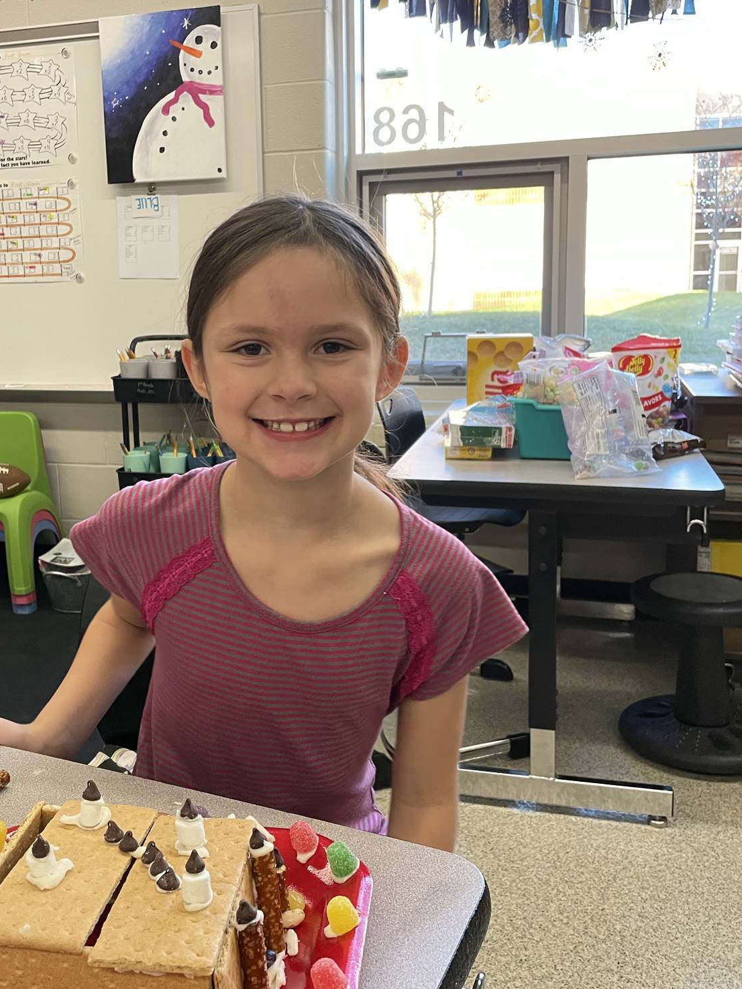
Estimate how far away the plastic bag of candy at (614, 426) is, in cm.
203.9
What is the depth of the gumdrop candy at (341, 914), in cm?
60.9
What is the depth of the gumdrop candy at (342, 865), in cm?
64.7
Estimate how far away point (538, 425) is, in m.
2.154
